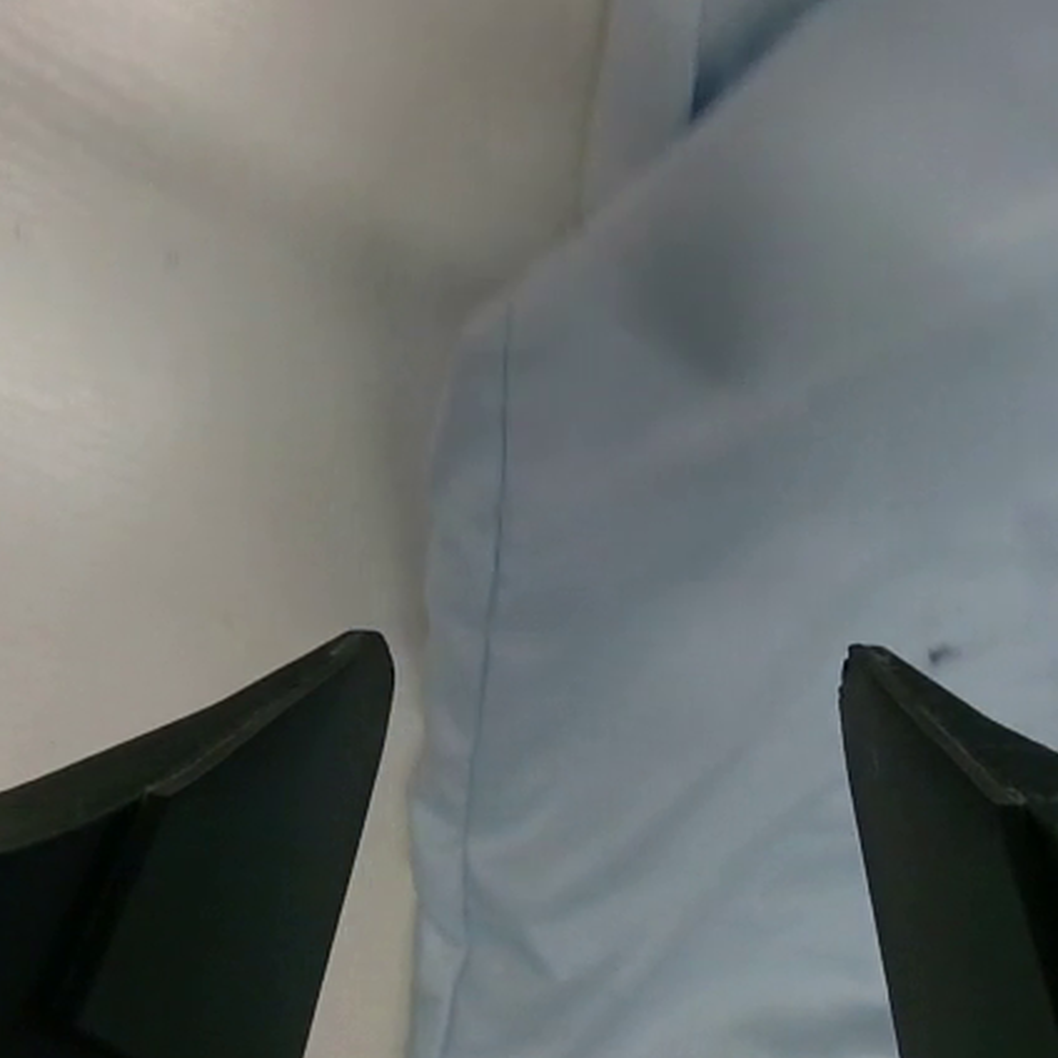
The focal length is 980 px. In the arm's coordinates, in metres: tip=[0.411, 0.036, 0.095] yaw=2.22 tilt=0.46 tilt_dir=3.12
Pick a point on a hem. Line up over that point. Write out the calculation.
Hem: at (480, 687)
Going straight down, the gripper lands at: (525, 466)
Error right in the picture ≈ -0.014 m
Error up in the picture ≈ -0.058 m
Picture right, in the arm's axes = (cos(yaw), sin(yaw)) = (cos(2.22), sin(2.22)) = (-0.605, 0.797)
Picture up, in the arm's axes = (-sin(yaw), cos(yaw)) = (-0.797, -0.605)
Move = error right × picture right + error up × picture up = -0.014 × (-0.605, 0.797) + (-0.058) × (-0.797, -0.605) = (0.055, 0.024) m
Goal = tip + move = (0.411, 0.036) + (0.055, 0.024) = (0.466, 0.060) m
Distance to move = √(0.055² + 0.024²) = 0.060 m
Lined up before moving (within 0.02 m)? 0.060 ≥ 0.02, so no
